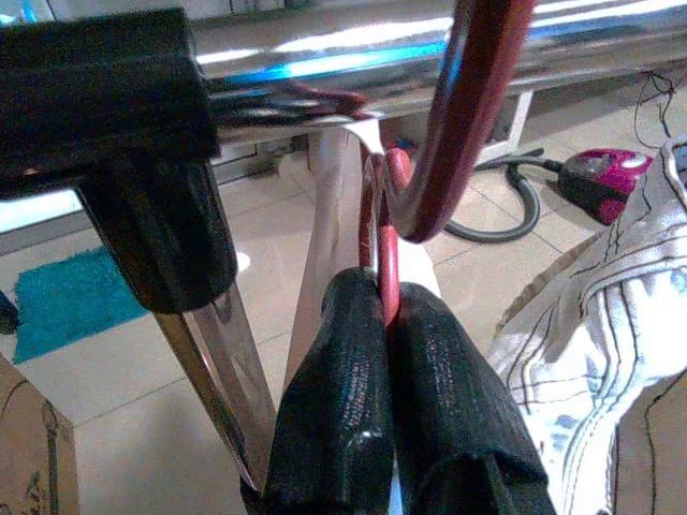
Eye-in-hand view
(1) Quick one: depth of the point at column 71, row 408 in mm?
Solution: 919
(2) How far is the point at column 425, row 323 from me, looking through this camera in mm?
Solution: 73
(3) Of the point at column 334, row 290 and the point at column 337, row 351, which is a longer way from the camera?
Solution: point at column 334, row 290
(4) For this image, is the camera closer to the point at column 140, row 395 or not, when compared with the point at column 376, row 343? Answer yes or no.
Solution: no
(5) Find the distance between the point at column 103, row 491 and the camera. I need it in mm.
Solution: 821
